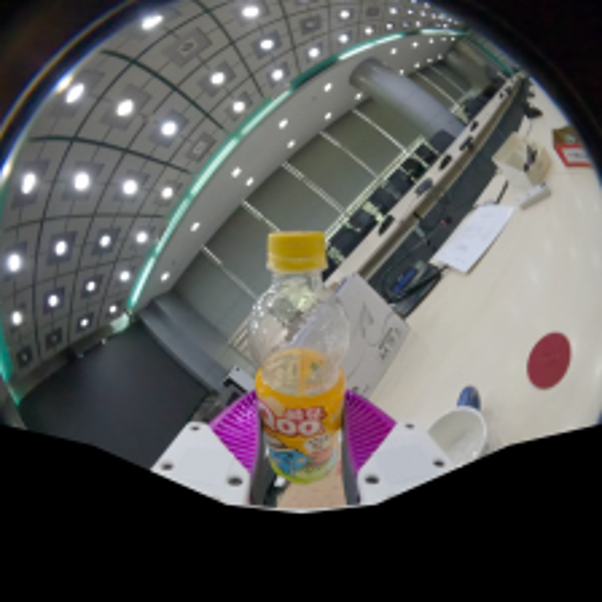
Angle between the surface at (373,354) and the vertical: 0 degrees
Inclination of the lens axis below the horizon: 6 degrees
